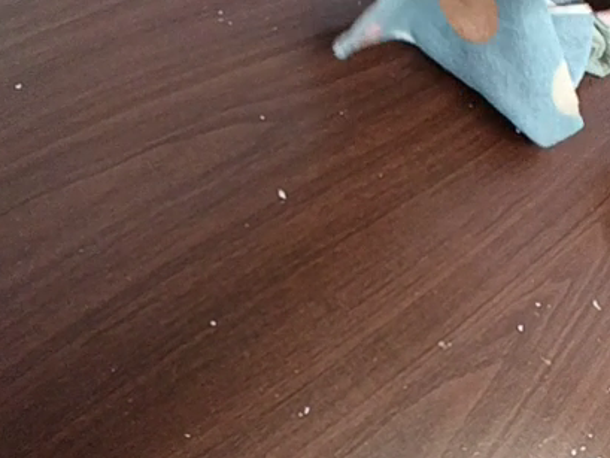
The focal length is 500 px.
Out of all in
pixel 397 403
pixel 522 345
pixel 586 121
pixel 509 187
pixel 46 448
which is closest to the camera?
pixel 46 448

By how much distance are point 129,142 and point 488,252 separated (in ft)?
0.701

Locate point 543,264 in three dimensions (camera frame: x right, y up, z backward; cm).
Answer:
(14.6, -2.1, -28.3)

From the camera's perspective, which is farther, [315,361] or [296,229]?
[296,229]

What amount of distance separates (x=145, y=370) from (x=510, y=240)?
21.8cm

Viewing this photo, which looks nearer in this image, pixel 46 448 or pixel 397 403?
pixel 46 448

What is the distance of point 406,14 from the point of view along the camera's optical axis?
1.028ft

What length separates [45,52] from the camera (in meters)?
0.285

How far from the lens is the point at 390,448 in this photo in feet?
0.704

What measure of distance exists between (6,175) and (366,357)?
8.37 inches

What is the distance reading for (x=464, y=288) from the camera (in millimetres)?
264

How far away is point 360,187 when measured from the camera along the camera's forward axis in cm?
28.0

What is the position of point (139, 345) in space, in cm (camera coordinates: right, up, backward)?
(-7.6, -5.1, -21.6)

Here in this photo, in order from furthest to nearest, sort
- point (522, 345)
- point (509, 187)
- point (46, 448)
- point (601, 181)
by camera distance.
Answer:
point (601, 181), point (509, 187), point (522, 345), point (46, 448)

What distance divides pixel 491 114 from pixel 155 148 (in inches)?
8.99

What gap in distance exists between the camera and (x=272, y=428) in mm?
210

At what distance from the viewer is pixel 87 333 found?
213 millimetres

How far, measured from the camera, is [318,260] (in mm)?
254

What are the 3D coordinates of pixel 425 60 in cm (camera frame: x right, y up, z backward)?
(8.6, 12.5, -34.9)

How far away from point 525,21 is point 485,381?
21.2cm

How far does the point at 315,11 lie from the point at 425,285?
0.220 metres

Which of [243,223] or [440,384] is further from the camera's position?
[243,223]

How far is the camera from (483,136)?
324 millimetres
